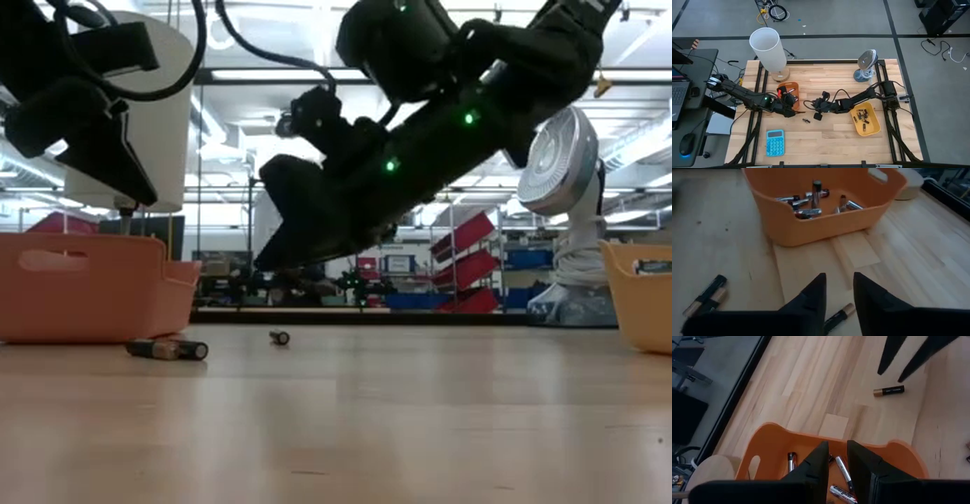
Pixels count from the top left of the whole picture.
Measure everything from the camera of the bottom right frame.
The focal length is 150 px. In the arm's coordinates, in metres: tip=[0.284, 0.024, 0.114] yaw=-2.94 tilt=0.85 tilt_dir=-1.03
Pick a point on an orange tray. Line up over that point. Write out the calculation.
Orange tray: pixel (769, 437)
Spot straight below the gripper: (859, 469)
Gap right in the picture ≈ -0.113 m
Gap up in the picture ≈ 0.041 m
Picture right, in the arm's axes = (cos(yaw), sin(yaw)) = (cos(-2.94), sin(-2.94)) = (-0.980, -0.200)
Picture up, in the arm's axes = (-sin(yaw), cos(yaw)) = (0.200, -0.980)
Move = gap right · picture right + gap up · picture up = -0.113 · (-0.980, -0.200) + 0.041 · (0.200, -0.980) = (0.119, -0.018) m
Target = tip + move = (0.284, 0.024) + (0.119, -0.018) = (0.403, 0.006) m
Distance to move = √(0.119² + (-0.018)²) = 0.120 m
Already lined up (within 0.02 m)? 0.120 ≥ 0.02, so no
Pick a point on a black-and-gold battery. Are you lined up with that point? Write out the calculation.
Black-and-gold battery: pixel (888, 391)
Spot straight below the gripper: (859, 469)
Gap right in the picture ≈ 0.057 m
Gap up in the picture ≈ 0.107 m
Picture right, in the arm's axes = (cos(yaw), sin(yaw)) = (cos(-2.94), sin(-2.94)) = (-0.980, -0.200)
Picture up, in the arm's axes = (-sin(yaw), cos(yaw)) = (0.200, -0.980)
Move = gap right · picture right + gap up · picture up = 0.057 · (-0.980, -0.200) + 0.107 · (0.200, -0.980) = (-0.034, -0.116) m
Target = tip + move = (0.284, 0.024) + (-0.034, -0.116) = (0.250, -0.092) m
Distance to move = √((-0.034)² + (-0.116)²) = 0.121 m
Lined up (within 0.02 m)? 0.121 ≥ 0.02, so no
